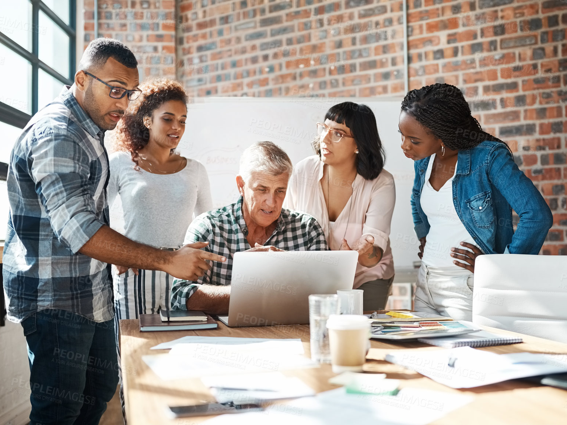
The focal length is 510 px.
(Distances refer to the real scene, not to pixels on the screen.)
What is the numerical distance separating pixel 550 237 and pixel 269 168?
2390mm

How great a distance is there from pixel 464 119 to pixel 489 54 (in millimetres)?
1773

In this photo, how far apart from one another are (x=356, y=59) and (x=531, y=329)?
2.70 m

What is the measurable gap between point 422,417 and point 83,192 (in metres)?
1.16

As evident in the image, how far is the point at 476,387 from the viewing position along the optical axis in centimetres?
87

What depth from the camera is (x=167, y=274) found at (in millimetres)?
2139

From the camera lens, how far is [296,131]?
3358 millimetres

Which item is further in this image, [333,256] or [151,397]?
[333,256]

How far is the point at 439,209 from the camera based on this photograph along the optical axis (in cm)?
211

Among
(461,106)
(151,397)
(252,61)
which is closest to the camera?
(151,397)

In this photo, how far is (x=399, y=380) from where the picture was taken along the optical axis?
0.92 metres

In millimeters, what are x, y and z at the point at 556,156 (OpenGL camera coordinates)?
(1803, 372, -3416)

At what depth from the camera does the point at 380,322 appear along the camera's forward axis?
4.66 ft

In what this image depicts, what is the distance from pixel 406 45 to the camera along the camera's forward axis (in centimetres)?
367

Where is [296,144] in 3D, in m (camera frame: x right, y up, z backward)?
(0.08, 0.44, -3.34)

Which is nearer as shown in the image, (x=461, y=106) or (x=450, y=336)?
(x=450, y=336)

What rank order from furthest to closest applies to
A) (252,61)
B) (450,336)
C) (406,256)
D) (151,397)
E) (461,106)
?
(252,61)
(406,256)
(461,106)
(450,336)
(151,397)

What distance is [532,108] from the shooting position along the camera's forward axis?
136 inches

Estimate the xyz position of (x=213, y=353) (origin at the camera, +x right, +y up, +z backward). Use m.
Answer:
(-0.15, -0.31, -1.11)

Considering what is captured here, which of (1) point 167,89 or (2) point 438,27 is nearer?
(1) point 167,89

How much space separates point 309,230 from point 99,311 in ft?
2.76

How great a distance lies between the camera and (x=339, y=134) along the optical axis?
233 centimetres

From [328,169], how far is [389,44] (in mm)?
1752
